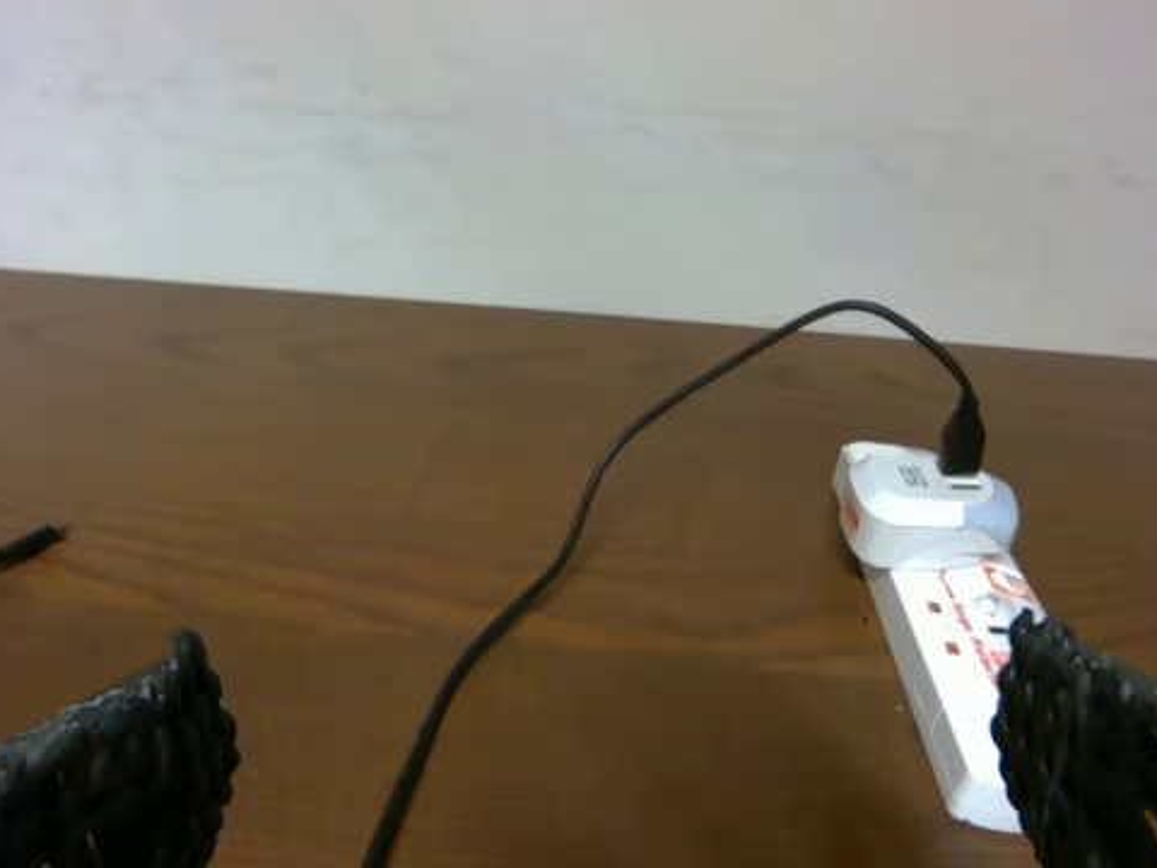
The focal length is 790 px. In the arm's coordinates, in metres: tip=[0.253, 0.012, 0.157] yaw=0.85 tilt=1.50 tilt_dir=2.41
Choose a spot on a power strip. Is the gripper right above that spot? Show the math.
Power strip: at (929, 522)
Going straight down, the gripper lands: below the picture
Error right in the picture ~ 0.141 m
Error up in the picture ~ 0.200 m
Picture right, in the arm's axes = (cos(yaw), sin(yaw)) = (cos(0.85), sin(0.85)) = (0.660, 0.751)
Picture up, in the arm's axes = (-sin(yaw), cos(yaw)) = (-0.751, 0.660)
Move = error right * picture right + error up * picture up = 0.141 * (0.660, 0.751) + 0.200 * (-0.751, 0.660) = (-0.057, 0.238) m
Target = tip + move = (0.253, 0.012) + (-0.057, 0.238) = (0.196, 0.250) m
Length of the move = sqrt((-0.057)**2 + 0.238**2) = 0.245 m
Lined up (within 0.02 m)? 0.245 >= 0.02, so no
